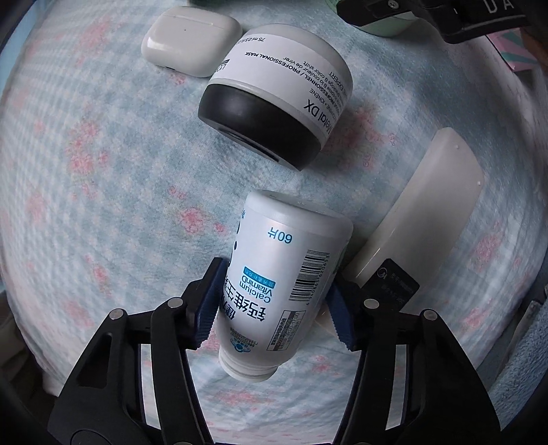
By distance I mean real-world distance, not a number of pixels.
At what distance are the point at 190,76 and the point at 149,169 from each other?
0.058 m

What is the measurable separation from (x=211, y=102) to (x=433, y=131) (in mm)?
137

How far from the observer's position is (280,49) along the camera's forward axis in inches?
2.23

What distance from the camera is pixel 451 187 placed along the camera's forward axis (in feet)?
0.314

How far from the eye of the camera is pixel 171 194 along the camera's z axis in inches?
4.20

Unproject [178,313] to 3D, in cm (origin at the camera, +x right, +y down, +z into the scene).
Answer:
(-3.7, 4.0, 7.0)

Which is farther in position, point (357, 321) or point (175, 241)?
point (175, 241)

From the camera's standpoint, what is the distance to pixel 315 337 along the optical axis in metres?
0.136

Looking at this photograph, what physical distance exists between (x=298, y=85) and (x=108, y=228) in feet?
0.455

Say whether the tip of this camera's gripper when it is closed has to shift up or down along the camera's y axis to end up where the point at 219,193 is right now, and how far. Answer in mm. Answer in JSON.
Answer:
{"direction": "up", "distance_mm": 45}

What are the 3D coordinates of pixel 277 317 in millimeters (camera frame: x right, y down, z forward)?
(2, 45, 81)

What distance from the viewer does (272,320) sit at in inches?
3.21

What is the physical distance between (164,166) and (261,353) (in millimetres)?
109

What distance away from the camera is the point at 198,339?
0.220 ft

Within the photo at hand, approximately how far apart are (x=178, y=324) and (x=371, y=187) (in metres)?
0.118

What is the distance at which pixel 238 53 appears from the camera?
61 mm

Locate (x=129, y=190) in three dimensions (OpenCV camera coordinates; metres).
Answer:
(-0.086, -0.013, 0.105)

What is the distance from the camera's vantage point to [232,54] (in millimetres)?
63

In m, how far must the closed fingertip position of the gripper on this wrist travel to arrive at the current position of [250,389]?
0.142

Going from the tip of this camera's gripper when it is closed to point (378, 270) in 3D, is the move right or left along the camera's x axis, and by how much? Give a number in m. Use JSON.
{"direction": "right", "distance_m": 0.060}

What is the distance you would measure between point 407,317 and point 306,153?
0.080m

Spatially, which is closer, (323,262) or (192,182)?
(323,262)

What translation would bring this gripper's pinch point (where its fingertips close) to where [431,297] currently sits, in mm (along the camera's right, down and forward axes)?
(135, 37, 0)

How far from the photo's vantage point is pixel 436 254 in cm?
10.4

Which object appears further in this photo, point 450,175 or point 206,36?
point 450,175
